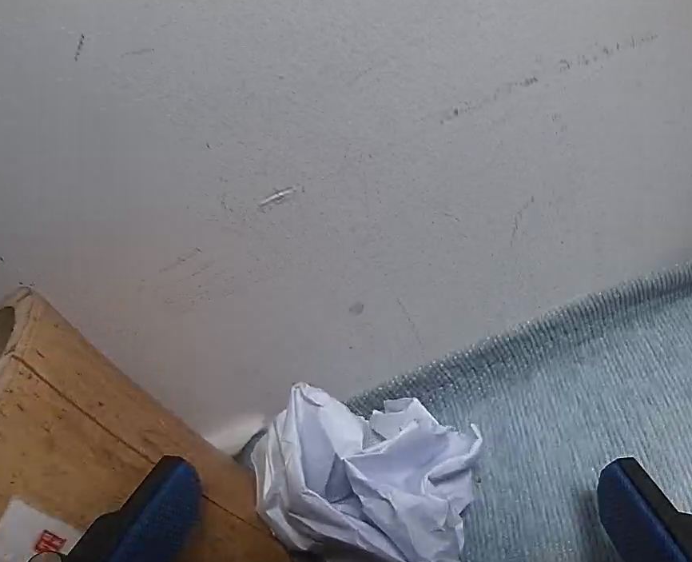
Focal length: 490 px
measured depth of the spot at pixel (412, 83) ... 101 millimetres.
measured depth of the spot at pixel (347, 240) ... 125 millimetres.
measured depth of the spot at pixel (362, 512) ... 116 millimetres.
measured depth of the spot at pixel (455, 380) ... 160 millimetres.
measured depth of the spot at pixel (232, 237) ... 124 millimetres.
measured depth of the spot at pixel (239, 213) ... 120 millimetres.
